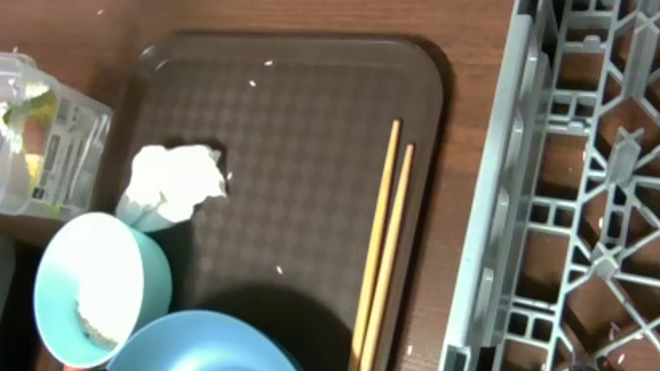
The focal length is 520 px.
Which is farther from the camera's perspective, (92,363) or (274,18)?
(274,18)

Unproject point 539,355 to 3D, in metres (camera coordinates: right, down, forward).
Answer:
(0.122, 0.099, 0.292)

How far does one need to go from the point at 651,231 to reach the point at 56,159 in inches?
17.44

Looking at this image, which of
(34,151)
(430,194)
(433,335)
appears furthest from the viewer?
(34,151)

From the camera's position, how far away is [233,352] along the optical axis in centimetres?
37.0

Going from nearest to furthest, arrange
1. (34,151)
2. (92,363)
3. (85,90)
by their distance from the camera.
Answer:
(92,363), (34,151), (85,90)

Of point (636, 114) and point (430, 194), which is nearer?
point (636, 114)

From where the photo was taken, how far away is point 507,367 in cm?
30.0

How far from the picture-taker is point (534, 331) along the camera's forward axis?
0.959 feet

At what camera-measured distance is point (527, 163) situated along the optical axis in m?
0.29

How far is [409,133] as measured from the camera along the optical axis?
36.4 cm

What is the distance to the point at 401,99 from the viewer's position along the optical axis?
1.224 ft

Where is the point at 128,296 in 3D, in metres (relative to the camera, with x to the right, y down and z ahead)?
(-0.167, 0.093, 0.430)

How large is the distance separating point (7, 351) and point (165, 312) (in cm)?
17.4

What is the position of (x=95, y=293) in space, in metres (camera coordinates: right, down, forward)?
(-0.200, 0.093, 0.442)

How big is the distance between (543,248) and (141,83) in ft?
1.23

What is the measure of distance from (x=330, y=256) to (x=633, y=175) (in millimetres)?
197

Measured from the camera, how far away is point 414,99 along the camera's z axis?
0.37 metres

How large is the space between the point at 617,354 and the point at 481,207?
0.13 metres

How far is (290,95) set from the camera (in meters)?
0.41

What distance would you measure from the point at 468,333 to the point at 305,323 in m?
0.16

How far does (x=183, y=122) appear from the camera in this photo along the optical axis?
458 millimetres

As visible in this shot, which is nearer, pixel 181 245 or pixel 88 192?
pixel 181 245
